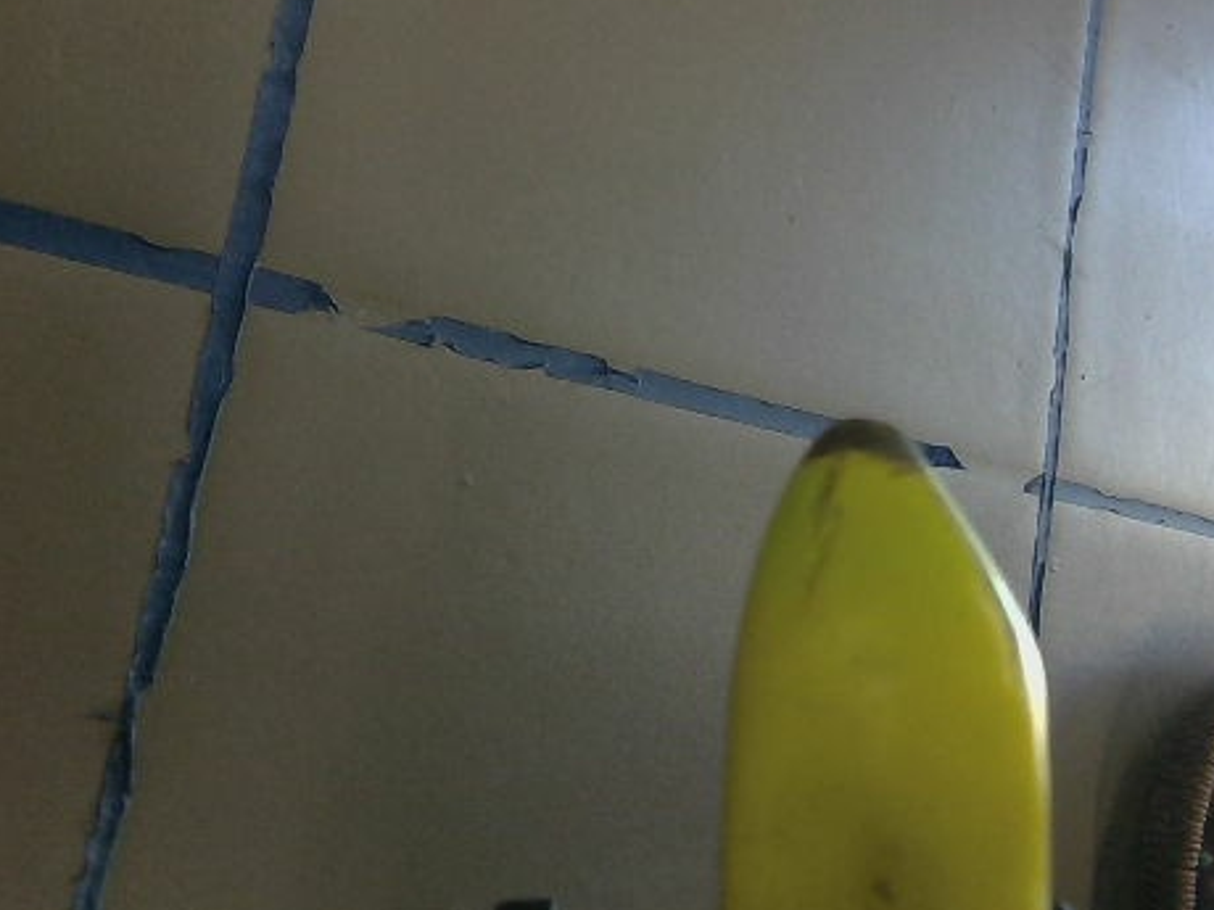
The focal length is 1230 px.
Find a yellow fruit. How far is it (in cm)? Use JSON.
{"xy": [888, 758], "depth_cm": 12.4}
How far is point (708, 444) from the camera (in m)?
0.431
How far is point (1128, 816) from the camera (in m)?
0.613
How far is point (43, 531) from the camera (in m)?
0.287
